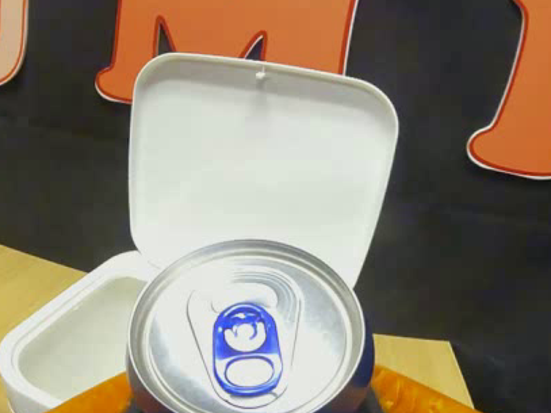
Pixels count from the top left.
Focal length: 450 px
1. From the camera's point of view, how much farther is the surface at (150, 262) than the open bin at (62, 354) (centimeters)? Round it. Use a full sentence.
Along the optical axis, the surface at (150, 262) is offset behind the open bin at (62, 354) by 10 cm.
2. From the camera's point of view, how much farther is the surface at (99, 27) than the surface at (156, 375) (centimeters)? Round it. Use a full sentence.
Along the optical axis, the surface at (99, 27) is offset behind the surface at (156, 375) by 39 cm.
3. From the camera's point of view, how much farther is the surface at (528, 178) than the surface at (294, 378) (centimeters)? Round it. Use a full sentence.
Along the optical axis, the surface at (528, 178) is offset behind the surface at (294, 378) by 41 cm.
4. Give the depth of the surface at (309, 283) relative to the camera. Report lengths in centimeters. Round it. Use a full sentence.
The camera is separated from the surface at (309, 283) by 12 cm.
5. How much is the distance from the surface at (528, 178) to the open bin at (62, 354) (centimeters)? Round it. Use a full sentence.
The distance separating the surface at (528, 178) and the open bin at (62, 354) is roughly 57 cm.
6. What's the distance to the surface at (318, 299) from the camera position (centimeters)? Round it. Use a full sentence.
The surface at (318, 299) appears at a camera distance of 12 cm.
